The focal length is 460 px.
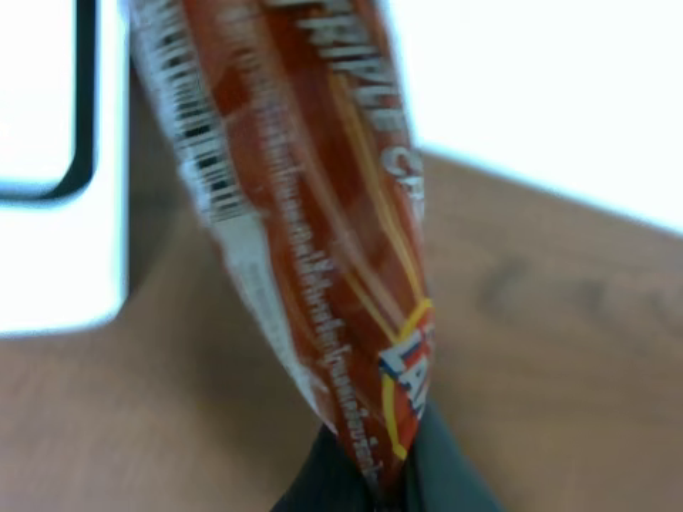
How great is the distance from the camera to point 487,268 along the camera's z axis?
288mm

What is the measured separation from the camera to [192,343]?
0.206 m

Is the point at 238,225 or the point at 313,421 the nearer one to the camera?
the point at 238,225

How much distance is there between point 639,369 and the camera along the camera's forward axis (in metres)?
0.317

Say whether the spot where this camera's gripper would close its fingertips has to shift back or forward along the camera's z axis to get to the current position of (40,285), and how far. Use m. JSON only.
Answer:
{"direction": "forward", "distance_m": 0.041}

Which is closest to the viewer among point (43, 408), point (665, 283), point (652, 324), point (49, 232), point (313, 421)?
point (49, 232)

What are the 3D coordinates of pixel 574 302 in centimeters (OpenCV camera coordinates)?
(16.2, 3.2, 31.0)

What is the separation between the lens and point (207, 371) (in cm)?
20.5

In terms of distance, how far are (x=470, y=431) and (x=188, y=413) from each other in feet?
0.478

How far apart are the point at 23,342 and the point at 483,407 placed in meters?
0.218

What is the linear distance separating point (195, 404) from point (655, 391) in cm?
31.3

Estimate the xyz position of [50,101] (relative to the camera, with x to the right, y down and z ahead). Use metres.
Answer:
(-0.084, -0.045, 0.138)

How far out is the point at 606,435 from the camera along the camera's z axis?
284mm

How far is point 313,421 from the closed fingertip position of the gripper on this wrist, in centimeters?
13.0

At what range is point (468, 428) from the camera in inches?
9.70

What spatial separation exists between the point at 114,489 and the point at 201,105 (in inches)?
7.02

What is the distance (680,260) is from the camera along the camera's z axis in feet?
1.252

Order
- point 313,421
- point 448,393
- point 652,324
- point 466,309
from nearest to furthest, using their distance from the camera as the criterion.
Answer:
point 313,421
point 448,393
point 466,309
point 652,324

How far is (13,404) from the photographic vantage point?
6.90 inches

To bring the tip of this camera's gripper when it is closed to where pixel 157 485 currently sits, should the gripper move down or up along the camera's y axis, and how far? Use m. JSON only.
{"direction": "down", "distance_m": 0.055}

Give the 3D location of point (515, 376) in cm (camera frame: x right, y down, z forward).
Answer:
(10.5, 7.2, 27.0)

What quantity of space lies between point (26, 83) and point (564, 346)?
30.4cm

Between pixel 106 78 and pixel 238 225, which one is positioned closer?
pixel 238 225

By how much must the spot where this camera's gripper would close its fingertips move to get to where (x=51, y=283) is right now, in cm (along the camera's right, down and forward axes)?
(-8.9, -2.7, 4.2)

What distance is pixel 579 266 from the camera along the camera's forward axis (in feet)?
1.063

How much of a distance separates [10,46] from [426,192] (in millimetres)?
211

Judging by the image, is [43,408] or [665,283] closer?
[43,408]
